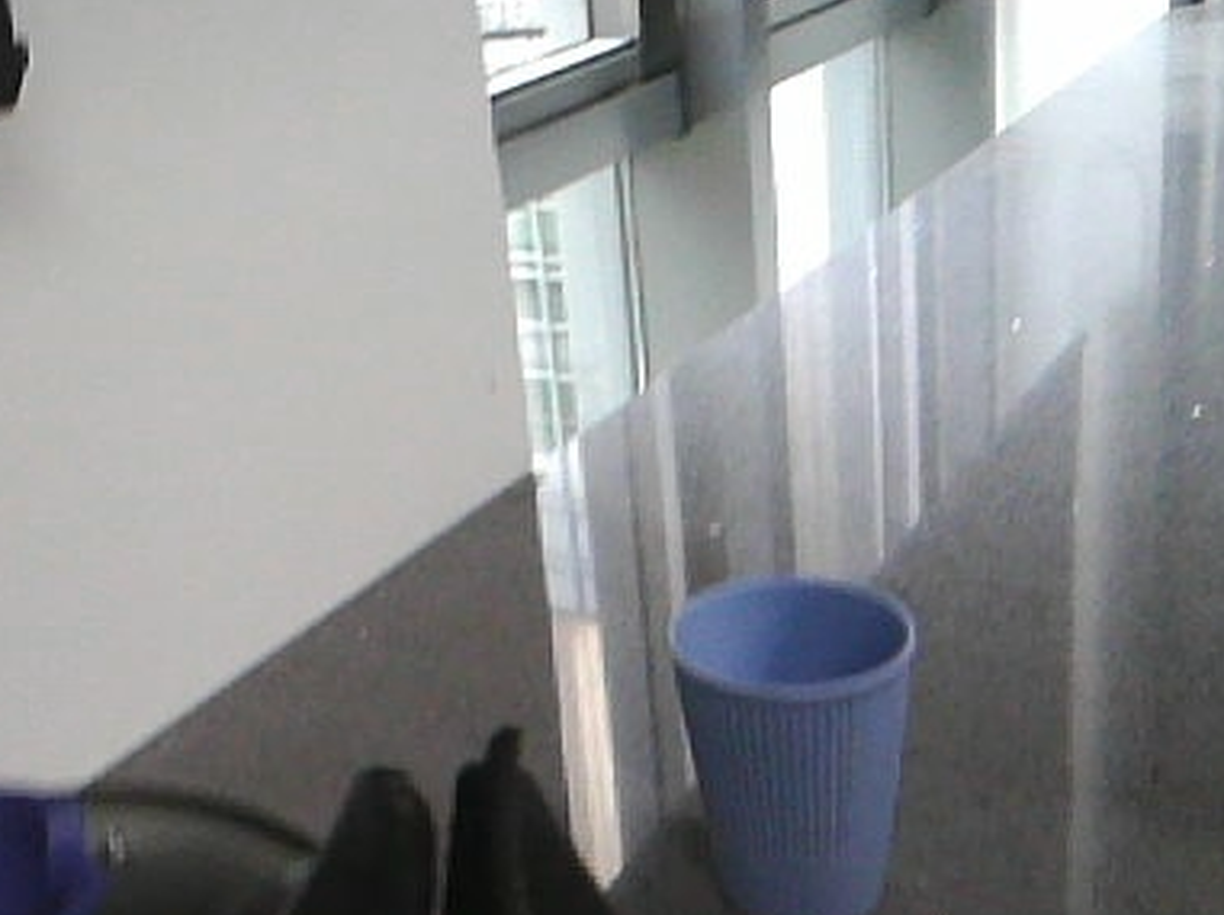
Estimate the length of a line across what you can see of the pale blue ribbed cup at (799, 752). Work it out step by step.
True size ≈ 6.8 cm
Edges: (692, 752), (901, 752)
Apparent size = 901 - 692 = 209 px
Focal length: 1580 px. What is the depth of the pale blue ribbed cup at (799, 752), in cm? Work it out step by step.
Depth = focal length × true size / apparent size = 1580 × 6.8 / 209 = 51.4 cm
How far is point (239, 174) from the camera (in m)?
0.703
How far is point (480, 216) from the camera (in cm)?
87.8
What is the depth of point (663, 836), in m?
0.612
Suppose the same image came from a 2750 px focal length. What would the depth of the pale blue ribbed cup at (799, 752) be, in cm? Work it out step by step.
Depth = focal length × true size / apparent size = 2750 × 6.8 / 209 = 89.5 cm
